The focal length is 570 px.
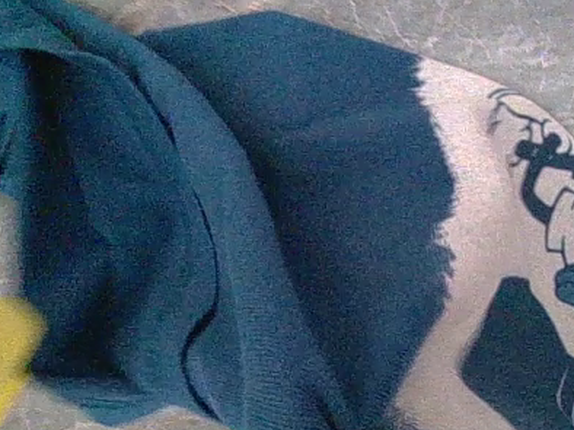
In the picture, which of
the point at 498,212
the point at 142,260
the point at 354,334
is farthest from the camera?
the point at 142,260

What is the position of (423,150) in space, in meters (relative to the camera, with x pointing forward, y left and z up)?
(0.192, -0.046, 0.022)

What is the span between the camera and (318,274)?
0.210 metres

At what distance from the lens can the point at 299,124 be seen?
218 mm

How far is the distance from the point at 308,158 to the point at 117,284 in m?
0.104

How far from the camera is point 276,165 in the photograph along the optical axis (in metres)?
0.220

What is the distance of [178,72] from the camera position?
0.772ft

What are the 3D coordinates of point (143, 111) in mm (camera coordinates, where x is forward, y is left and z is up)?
(240, 57, 41)

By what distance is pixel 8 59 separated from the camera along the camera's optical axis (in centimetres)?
27.7

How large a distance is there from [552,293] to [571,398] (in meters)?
0.034

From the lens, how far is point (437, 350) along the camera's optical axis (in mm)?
191

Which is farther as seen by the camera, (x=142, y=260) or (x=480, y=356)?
(x=142, y=260)

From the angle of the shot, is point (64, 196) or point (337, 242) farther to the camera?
point (64, 196)

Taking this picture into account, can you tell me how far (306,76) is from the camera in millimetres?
216

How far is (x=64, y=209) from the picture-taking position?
0.267m

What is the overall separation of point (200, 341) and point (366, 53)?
4.90 inches

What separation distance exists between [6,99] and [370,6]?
183 mm
